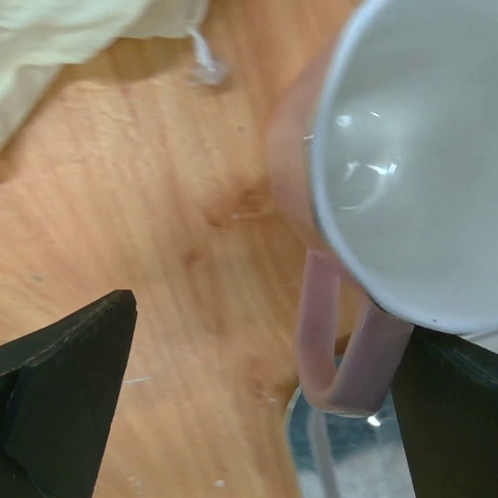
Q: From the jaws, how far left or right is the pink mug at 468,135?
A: 6.1 centimeters right
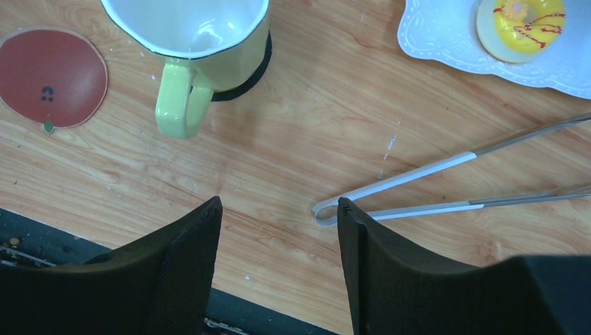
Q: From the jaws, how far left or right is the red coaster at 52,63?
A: 19.1 centimeters left
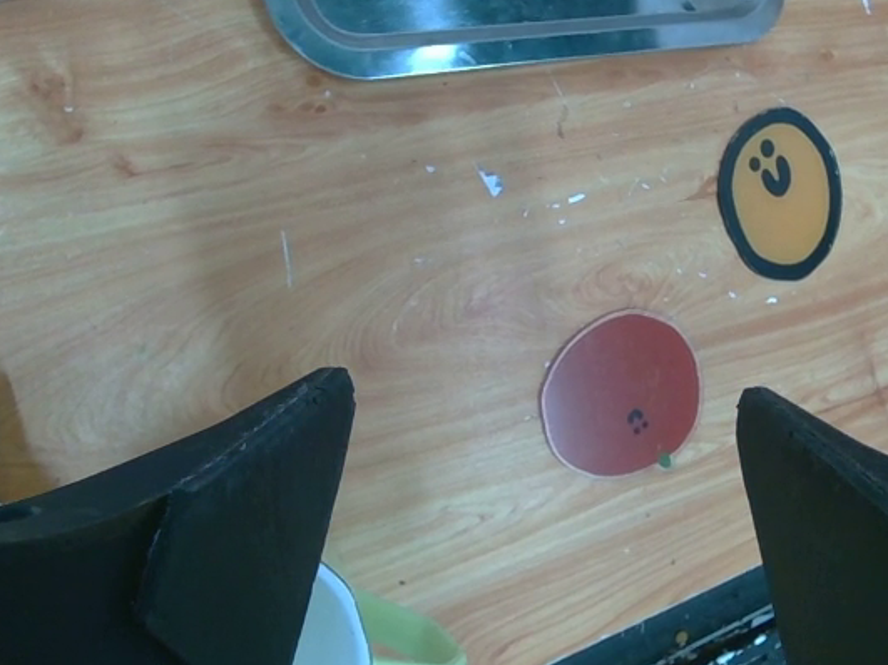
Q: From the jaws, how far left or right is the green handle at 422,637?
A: 4.0 centimeters left
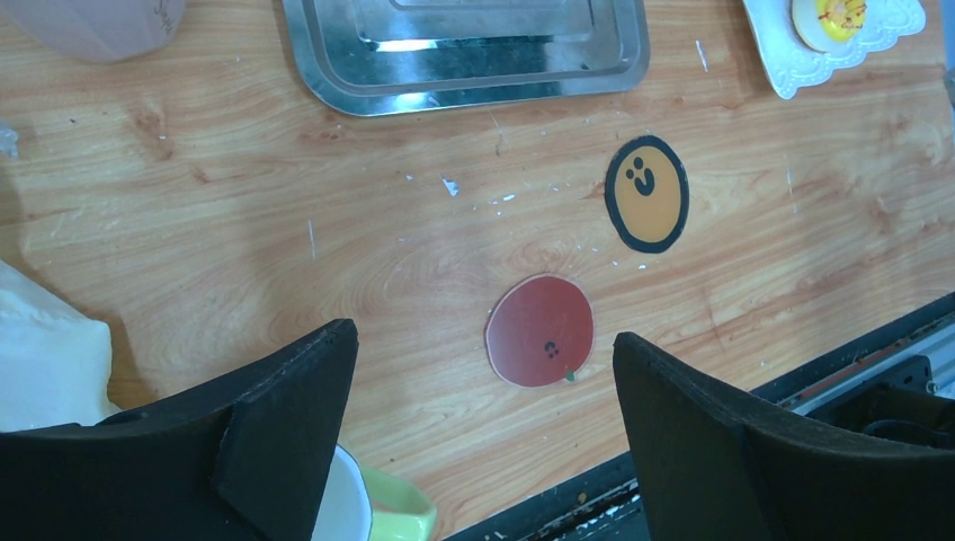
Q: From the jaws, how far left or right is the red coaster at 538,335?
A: 3.6 centimeters right
